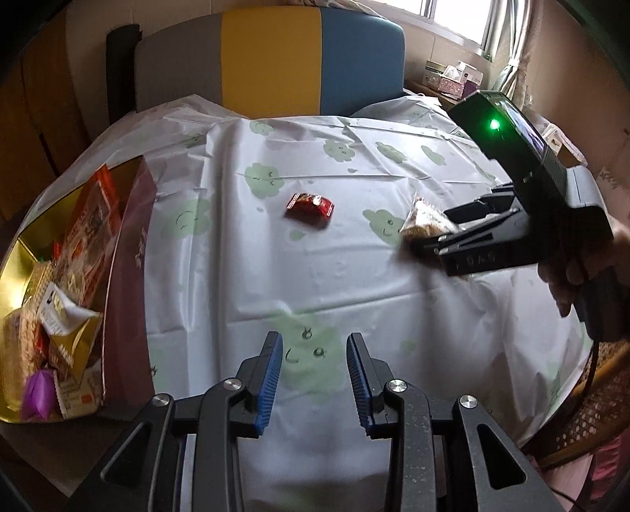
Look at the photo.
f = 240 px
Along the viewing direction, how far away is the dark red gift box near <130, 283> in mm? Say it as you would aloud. One hundred thirty-four millimetres
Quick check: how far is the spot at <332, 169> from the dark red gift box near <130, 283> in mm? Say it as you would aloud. Two hundred forty-three millimetres
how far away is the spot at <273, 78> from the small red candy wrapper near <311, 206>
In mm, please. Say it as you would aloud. Seven hundred eighty-seven millimetres
